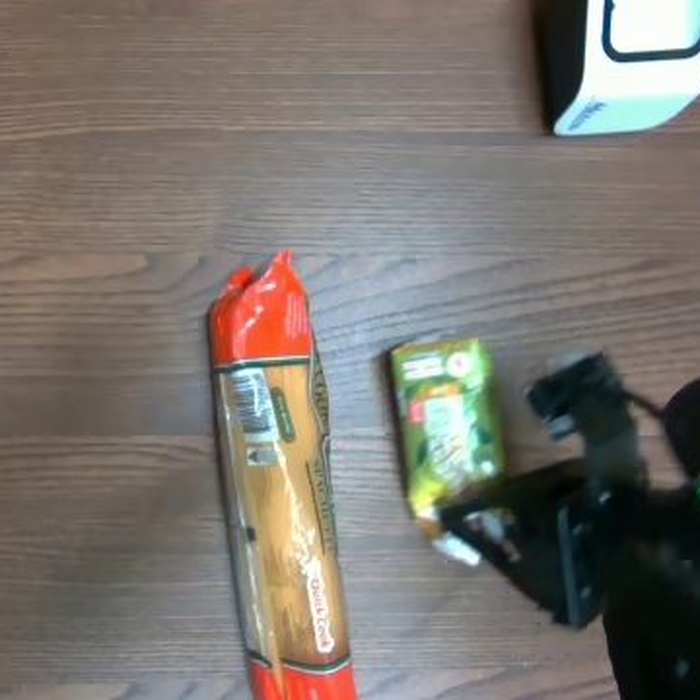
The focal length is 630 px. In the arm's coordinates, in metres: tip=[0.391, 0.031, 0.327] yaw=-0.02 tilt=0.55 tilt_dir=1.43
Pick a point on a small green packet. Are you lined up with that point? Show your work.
Small green packet: at (440, 368)
Going straight down, the gripper lands at: (225, 449)
Offset right in the image: about 0.132 m
Offset up in the image: about 0.053 m
Image right, in the arm's axes = (cos(yaw), sin(yaw)) = (cos(-0.02), sin(-0.02)) = (1.000, -0.020)
Image up, in the arm's axes = (-sin(yaw), cos(yaw)) = (0.020, 1.000)
Move = offset right * image right + offset up * image up = 0.132 * (1.000, -0.020) + 0.053 * (0.020, 1.000) = (0.133, 0.050) m
Target = tip + move = (0.391, 0.031) + (0.133, 0.050) = (0.524, 0.081) m
Length of the move = sqrt(0.133^2 + 0.050^2) = 0.142 m
Lined up (within 0.02 m)? 0.142 >= 0.02, so no
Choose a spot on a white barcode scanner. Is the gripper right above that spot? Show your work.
White barcode scanner: at (630, 49)
Going straight down, the gripper lands at: (225, 449)
Offset right in the image: about 0.250 m
Offset up in the image: about 0.255 m
Image right, in the arm's axes = (cos(yaw), sin(yaw)) = (cos(-0.02), sin(-0.02)) = (1.000, -0.020)
Image up, in the arm's axes = (-sin(yaw), cos(yaw)) = (0.020, 1.000)
Move = offset right * image right + offset up * image up = 0.250 * (1.000, -0.020) + 0.255 * (0.020, 1.000) = (0.255, 0.250) m
Target = tip + move = (0.391, 0.031) + (0.255, 0.250) = (0.646, 0.281) m
Length of the move = sqrt(0.255^2 + 0.250^2) = 0.357 m
Lined up (within 0.02 m)? 0.357 >= 0.02, so no
